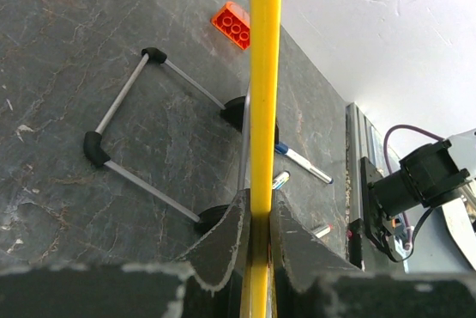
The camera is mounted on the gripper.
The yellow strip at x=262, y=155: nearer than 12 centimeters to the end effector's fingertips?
yes

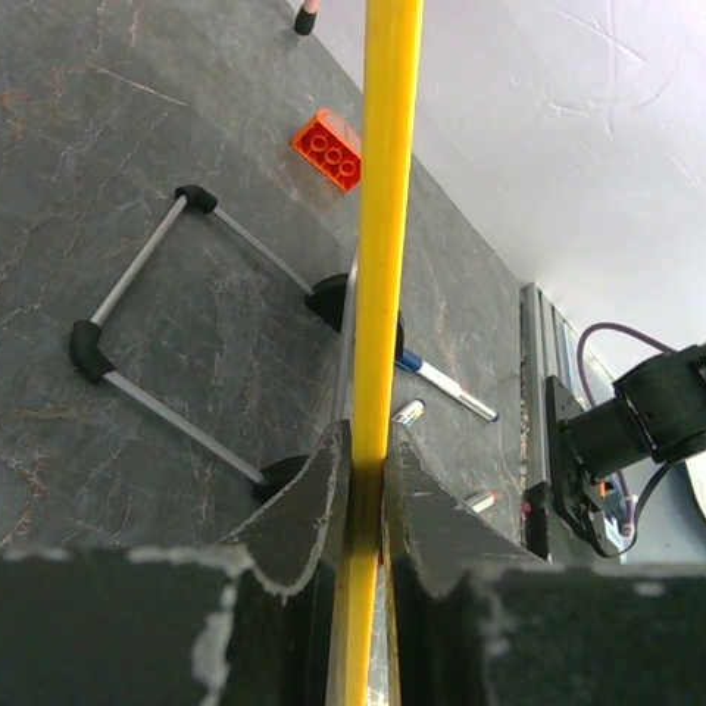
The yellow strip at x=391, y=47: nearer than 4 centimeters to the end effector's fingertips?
no

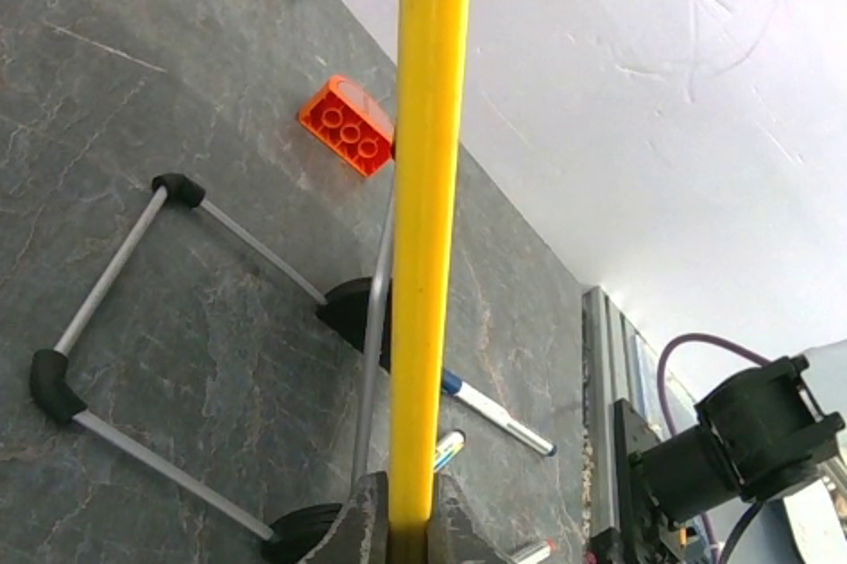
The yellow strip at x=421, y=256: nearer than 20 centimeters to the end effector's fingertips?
yes

